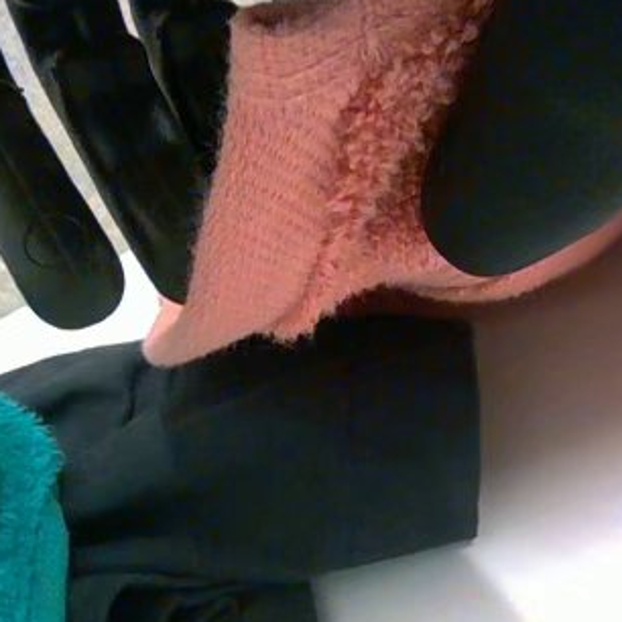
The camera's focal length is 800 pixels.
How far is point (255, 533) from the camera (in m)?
0.190
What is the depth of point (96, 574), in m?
0.183
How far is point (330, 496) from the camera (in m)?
0.191
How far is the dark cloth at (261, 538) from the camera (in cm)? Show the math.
True span ≈ 9.7 cm
Edge pixels: (71, 579), (477, 493)
Apparent span = sqrt((477 - 71)^2 + (579 - 493)^2) = 415 px
Distance = focal length * true span / apparent span = 800 * 9.7 / 415 = 18.7 cm
